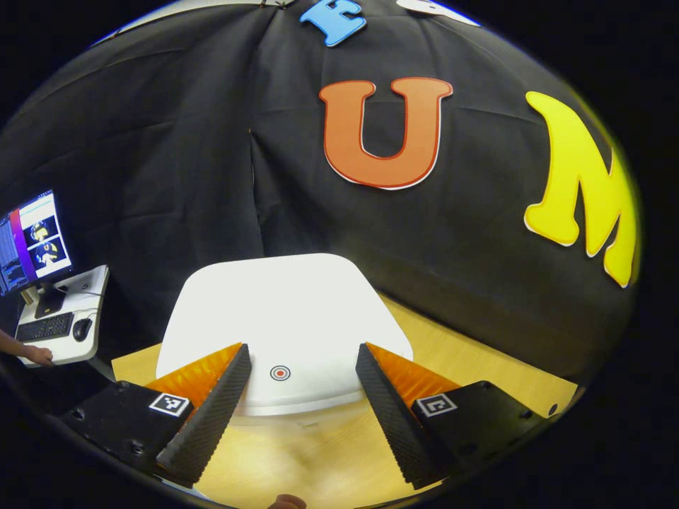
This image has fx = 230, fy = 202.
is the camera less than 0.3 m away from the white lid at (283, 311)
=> Yep.
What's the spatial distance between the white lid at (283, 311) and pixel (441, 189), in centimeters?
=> 34.3
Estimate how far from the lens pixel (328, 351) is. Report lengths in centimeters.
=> 14.7
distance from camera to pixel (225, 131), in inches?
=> 22.1
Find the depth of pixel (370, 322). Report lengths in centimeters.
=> 17.6
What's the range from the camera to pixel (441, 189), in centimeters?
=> 35.6
